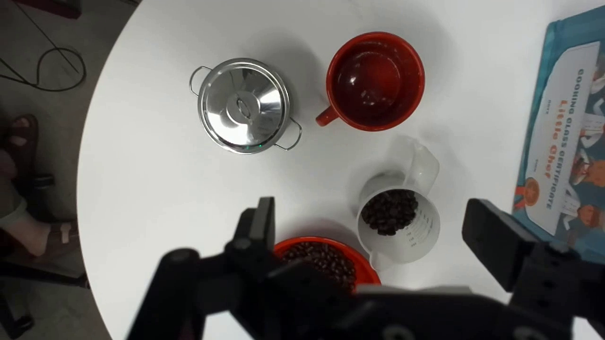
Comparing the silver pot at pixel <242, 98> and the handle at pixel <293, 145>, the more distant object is the handle.
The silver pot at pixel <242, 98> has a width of 0.100 m.
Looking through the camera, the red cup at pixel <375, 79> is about 0.413 m away.
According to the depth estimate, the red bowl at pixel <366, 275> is 0.444 m from the camera.
